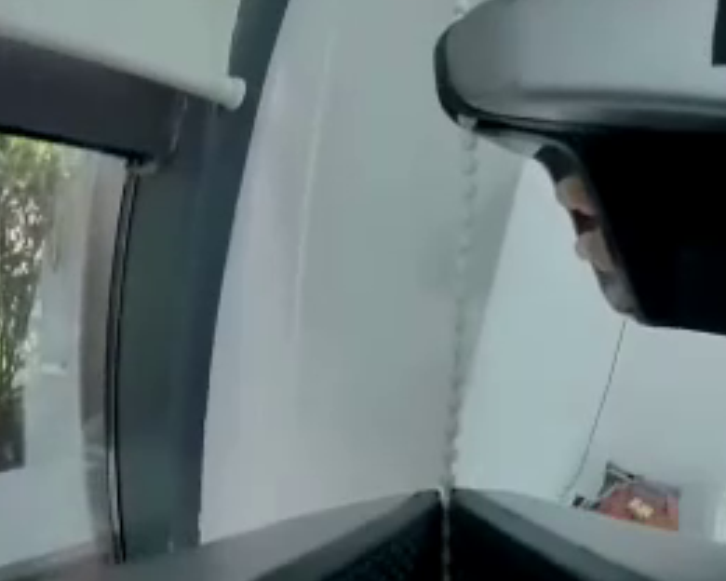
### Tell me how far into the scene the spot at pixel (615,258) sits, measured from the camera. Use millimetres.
Maybe 110 millimetres.

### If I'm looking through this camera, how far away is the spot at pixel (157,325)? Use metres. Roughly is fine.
Roughly 0.37 metres from the viewpoint.

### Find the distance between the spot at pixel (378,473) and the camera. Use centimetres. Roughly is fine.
25 centimetres from the camera.

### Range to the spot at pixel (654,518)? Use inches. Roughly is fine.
Maybe 41 inches.

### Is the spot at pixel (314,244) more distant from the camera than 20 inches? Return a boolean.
False

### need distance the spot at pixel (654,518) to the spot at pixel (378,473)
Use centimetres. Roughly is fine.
~135 centimetres

